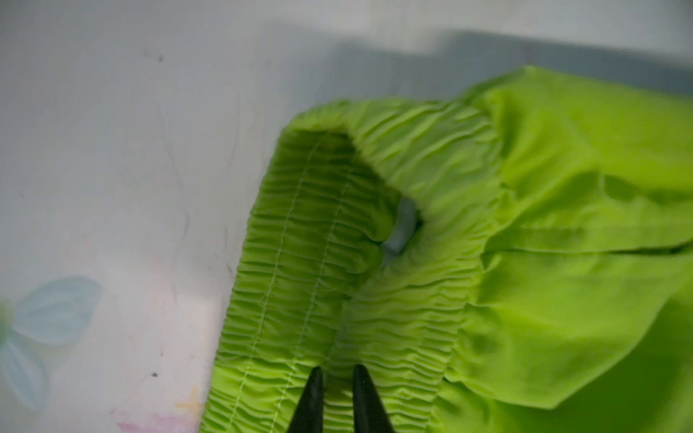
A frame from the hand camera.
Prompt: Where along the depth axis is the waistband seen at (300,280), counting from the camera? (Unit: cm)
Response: 10.3cm

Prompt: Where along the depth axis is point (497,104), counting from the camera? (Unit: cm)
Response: 8.9cm

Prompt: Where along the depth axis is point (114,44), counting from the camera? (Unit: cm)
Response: 12.0cm

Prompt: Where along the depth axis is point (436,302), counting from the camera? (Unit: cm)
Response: 9.2cm

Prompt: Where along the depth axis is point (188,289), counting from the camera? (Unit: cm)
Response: 12.4cm

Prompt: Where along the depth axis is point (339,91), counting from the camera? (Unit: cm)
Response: 11.0cm

